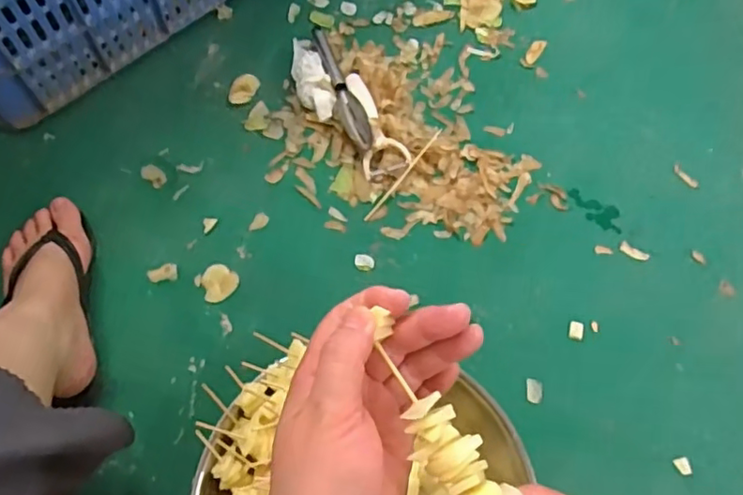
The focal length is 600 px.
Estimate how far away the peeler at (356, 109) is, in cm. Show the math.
Opposite edges: (320, 28), (386, 172)
Physical size ≈ 21.0 cm
Size in pixels = sqrt((386 - 320)^2 + (172 - 28)^2) = 158 px
Depth = focal length * physical size / size in pixels = 600 * 21.0 / 158 = 79.7 cm
